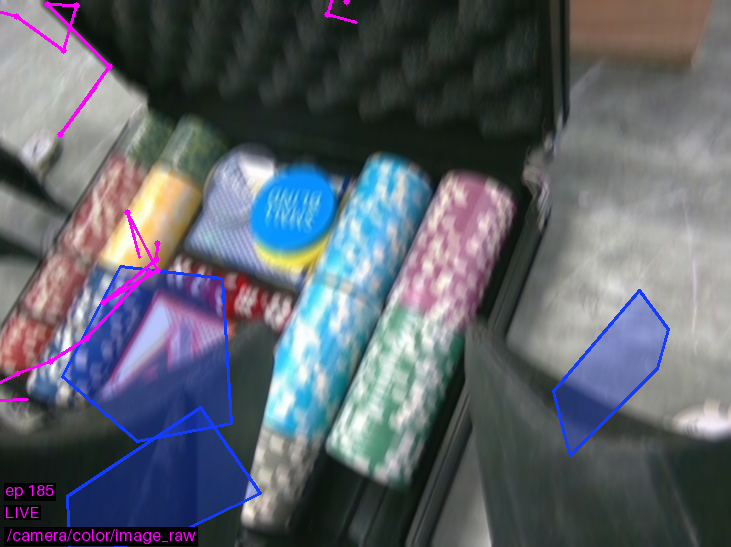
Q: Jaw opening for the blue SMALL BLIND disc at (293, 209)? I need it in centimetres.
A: 4.9 cm
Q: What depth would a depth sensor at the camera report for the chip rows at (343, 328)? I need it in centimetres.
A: 22.7 cm
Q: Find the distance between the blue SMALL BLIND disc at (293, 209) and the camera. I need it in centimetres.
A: 26.6 cm
